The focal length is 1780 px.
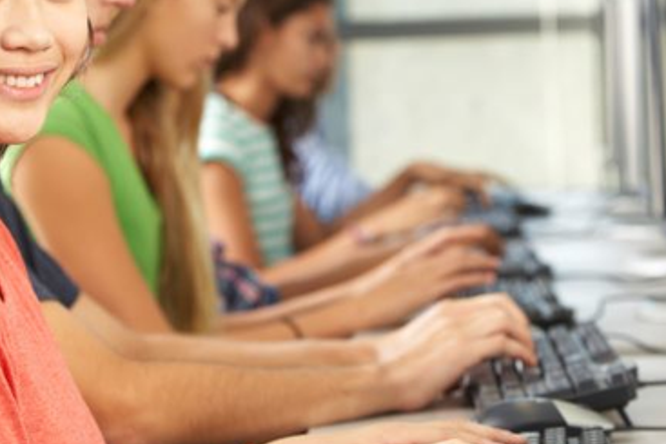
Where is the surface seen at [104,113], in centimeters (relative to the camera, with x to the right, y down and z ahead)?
(-28, -14, 221)

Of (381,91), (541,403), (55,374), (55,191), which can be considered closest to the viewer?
(55,374)

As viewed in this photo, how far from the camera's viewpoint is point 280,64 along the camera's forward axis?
3.86 meters

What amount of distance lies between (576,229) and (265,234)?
69 centimetres

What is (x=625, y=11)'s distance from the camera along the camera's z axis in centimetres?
321

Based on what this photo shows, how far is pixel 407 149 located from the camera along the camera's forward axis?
5517 millimetres

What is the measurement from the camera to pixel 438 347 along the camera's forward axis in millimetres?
1859

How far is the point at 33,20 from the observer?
4.06 ft

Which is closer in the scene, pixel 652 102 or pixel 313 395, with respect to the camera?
pixel 313 395

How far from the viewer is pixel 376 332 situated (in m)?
2.41

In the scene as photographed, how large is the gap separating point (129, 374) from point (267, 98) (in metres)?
2.12

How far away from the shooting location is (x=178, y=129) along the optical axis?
2410mm

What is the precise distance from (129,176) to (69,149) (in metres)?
0.17

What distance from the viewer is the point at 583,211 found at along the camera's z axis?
418 cm

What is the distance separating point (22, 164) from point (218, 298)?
2.04 ft

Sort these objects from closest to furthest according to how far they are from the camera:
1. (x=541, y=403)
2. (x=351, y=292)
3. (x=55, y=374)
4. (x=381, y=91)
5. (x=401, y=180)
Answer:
(x=55, y=374) < (x=541, y=403) < (x=351, y=292) < (x=401, y=180) < (x=381, y=91)

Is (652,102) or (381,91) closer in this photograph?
(652,102)

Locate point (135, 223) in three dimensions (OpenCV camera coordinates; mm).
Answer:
(-250, 2, 2252)

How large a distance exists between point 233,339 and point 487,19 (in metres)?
3.35

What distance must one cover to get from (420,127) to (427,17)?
0.34 m

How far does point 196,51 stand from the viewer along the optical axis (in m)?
2.35

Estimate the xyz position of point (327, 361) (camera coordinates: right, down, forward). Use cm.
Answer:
(-1, 16, 202)

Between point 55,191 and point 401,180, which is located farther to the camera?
point 401,180
